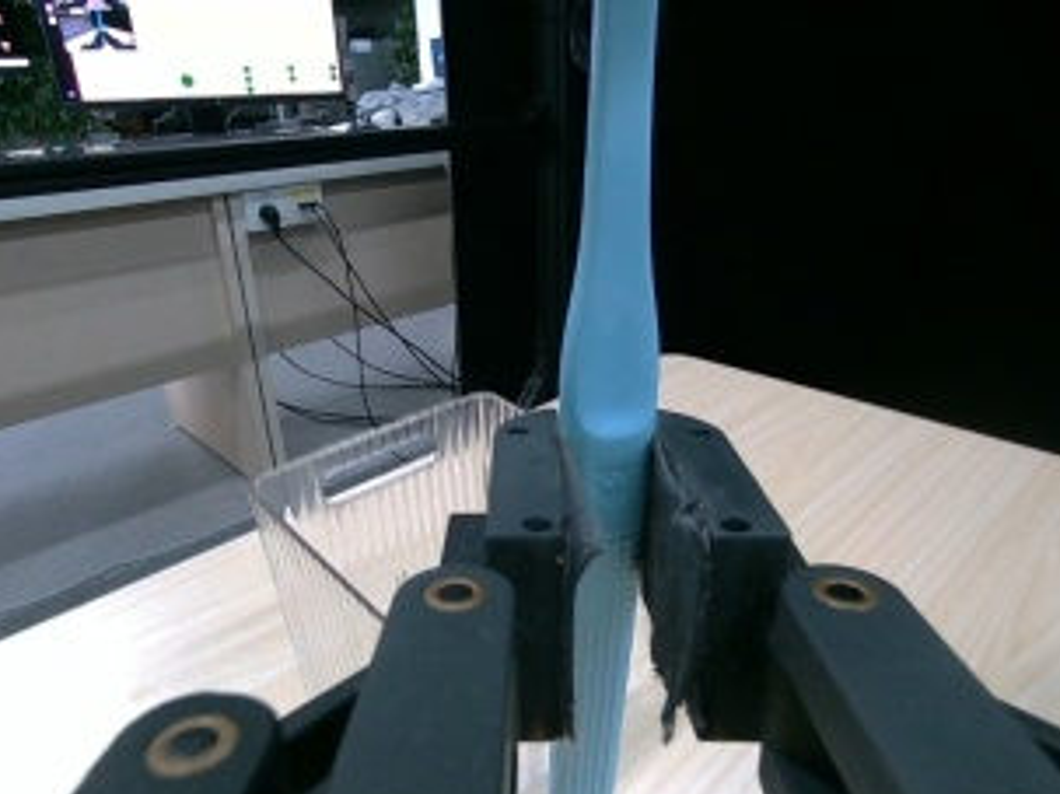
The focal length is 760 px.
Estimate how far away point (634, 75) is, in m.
0.080
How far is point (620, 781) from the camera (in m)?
0.276
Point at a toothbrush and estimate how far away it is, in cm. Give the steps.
Location: (610, 341)
Edges: (559, 418), (654, 420)
Size in pixels = √((654 − 559)² + (420 − 418)²) = 95 px
Physical size ≈ 1.1 cm
Distance = focal length × physical size / size in pixels = 760 × 1.1 / 95 = 8.8 cm
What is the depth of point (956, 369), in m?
0.891
